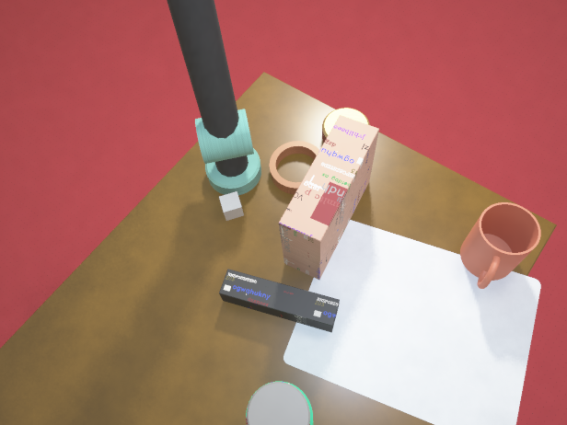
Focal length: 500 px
Depth comparison of the box @ x=328, y=196 and the cube @ x=231, y=206: the farther is the cube.
Judging by eye, the mug @ x=503, y=234 is 31.8 in from the camera.
Seen from the camera, the spot at x=126, y=135 lies at a depth of 83.2 in.
As the crow flies, the cube @ x=231, y=206 to the mug @ x=503, y=234 is 17.2 in.
The spot at x=281, y=46 lies at roughly 90.4 in from the camera.
The spot at x=329, y=87 sits 85.3 in from the camera.
Between the spot at x=126, y=135 and the box @ x=328, y=196, the distance is 63.9 in.
